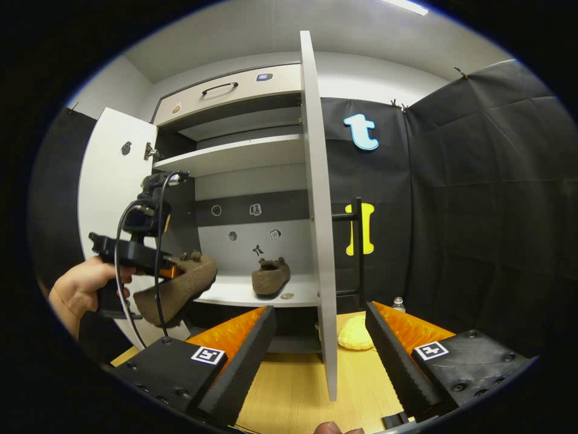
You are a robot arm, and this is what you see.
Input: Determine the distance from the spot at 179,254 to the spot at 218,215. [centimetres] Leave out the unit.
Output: 24.4
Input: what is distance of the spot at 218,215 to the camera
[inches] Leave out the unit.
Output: 29.9
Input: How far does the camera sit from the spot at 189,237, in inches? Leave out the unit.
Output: 27.3
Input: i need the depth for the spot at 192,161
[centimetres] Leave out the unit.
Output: 50.1
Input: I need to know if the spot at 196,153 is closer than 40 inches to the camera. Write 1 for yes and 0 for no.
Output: 1
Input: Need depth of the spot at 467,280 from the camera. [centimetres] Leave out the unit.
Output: 55.8
